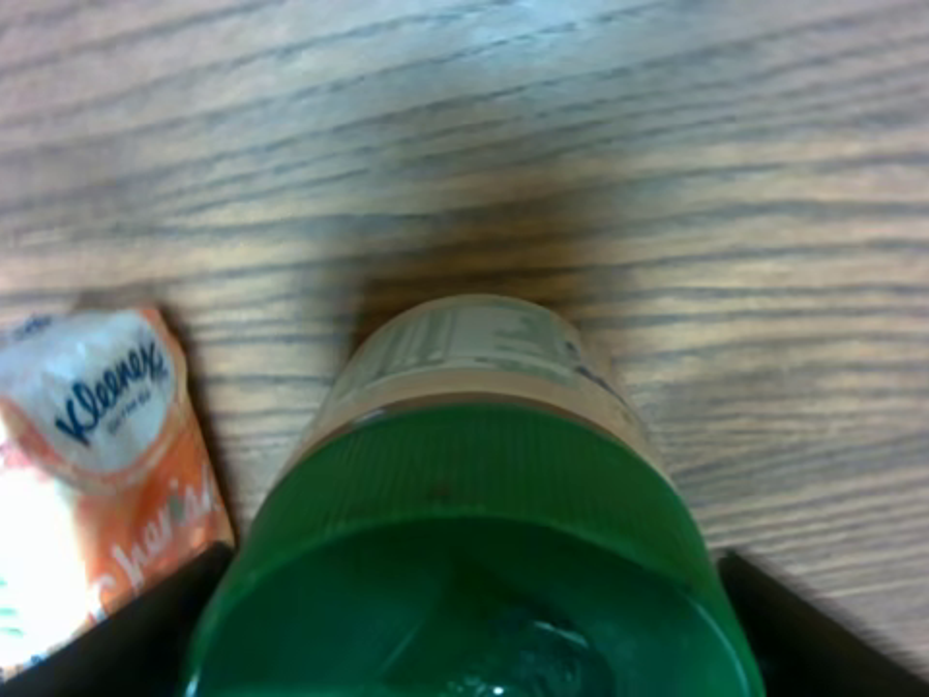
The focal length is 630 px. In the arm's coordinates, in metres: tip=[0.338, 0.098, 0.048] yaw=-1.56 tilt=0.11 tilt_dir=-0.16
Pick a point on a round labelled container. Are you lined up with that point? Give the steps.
Round labelled container: at (473, 562)
Spot straight below the gripper: (479, 419)
Error right in the image ≈ -0.002 m
Error up in the image ≈ 0.026 m (as if seen from straight overhead; perspective puts the point's pixel below the landing spot)
Image right, in the arm's axes = (cos(yaw), sin(yaw)) = (cos(-1.56), sin(-1.56)) = (0.011, -1.000)
Image up, in the arm's axes = (-sin(yaw), cos(yaw)) = (1.000, 0.011)
Move = error right · image right + error up · image up = -0.002 · (0.011, -1.000) + 0.026 · (1.000, 0.011) = (0.026, 0.002) m
New position = tip + move = (0.338, 0.098) + (0.026, 0.002) = (0.364, 0.100) m
Distance to move = √(0.026² + 0.002²) = 0.026 m
Lined up (within 0.02 m)? 0.026 ≥ 0.02, so no
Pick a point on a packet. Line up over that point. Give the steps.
Packet: at (37, 454)
Spot straight below the gripper: (479, 419)
Error right in the image ≈ -0.071 m
Error up in the image ≈ 0.015 m (as if seen from straight overhead; perspective puts the point's pixel below the landing spot)
Image right, in the arm's axes = (cos(yaw), sin(yaw)) = (cos(-1.56), sin(-1.56)) = (0.011, -1.000)
Image up, in the arm's axes = (-sin(yaw), cos(yaw)) = (1.000, 0.011)
Move = error right · image right + error up · image up = -0.071 · (0.011, -1.000) + 0.015 · (1.000, 0.011) = (0.014, 0.071) m
New position = tip + move = (0.338, 0.098) + (0.014, 0.071) = (0.352, 0.169) m
Distance to move = √(0.014² + 0.071²) = 0.072 m
Lined up to begin with (within 0.02 m)? 0.072 ≥ 0.02, so no
